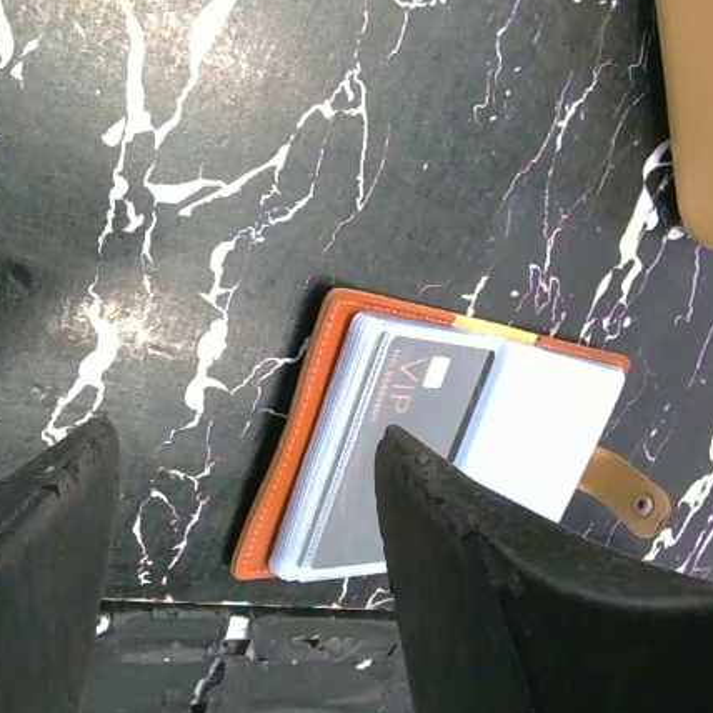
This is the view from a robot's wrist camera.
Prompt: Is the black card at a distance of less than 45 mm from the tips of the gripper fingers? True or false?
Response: False.

